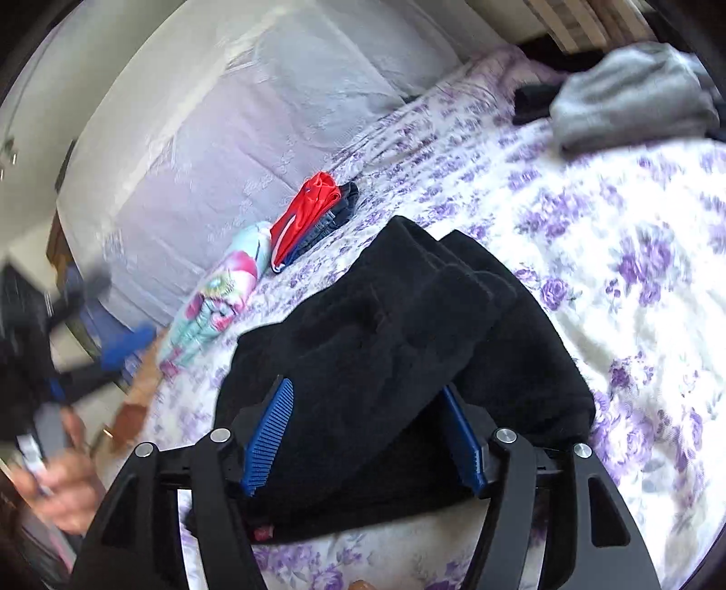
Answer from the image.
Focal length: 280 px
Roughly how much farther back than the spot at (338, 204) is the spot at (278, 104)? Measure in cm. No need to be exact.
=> Approximately 10 centimeters.
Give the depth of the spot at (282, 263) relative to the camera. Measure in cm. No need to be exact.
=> Its depth is about 59 centimeters.
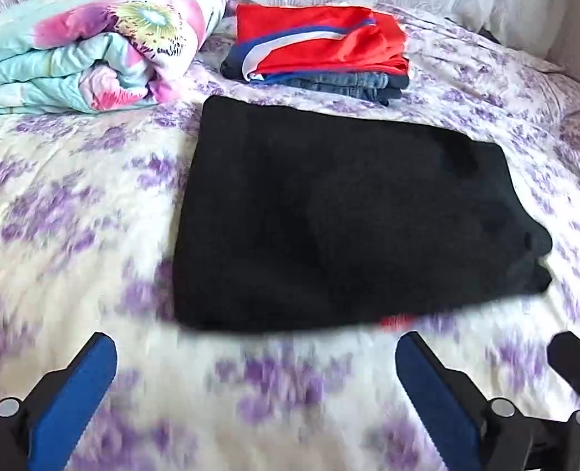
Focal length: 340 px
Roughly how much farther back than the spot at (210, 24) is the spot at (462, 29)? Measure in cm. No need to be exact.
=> Approximately 13 centimeters.
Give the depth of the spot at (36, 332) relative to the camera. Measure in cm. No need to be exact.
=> Its depth is about 13 centimeters.
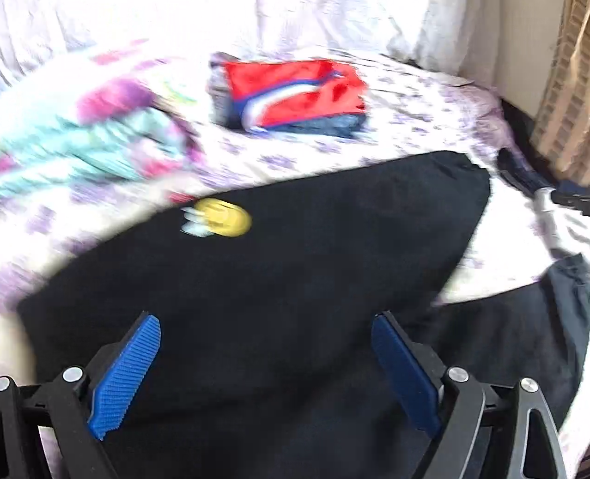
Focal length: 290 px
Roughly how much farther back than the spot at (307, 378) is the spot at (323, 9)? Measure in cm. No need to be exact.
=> Approximately 36 centimeters.
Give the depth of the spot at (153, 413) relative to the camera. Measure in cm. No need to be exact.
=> Its depth is about 13 centimeters.
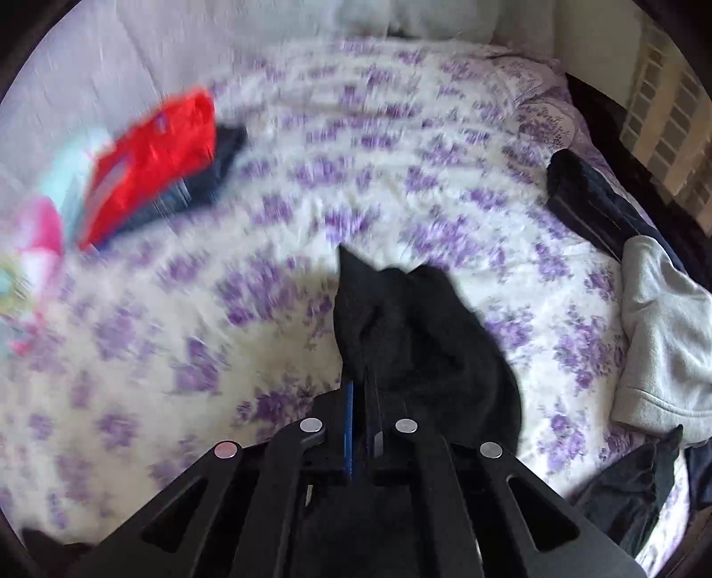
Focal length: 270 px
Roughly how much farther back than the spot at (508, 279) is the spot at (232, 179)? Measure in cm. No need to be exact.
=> Approximately 8 centimeters.
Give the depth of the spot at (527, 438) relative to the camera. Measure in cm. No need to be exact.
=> Its depth is about 15 centimeters.
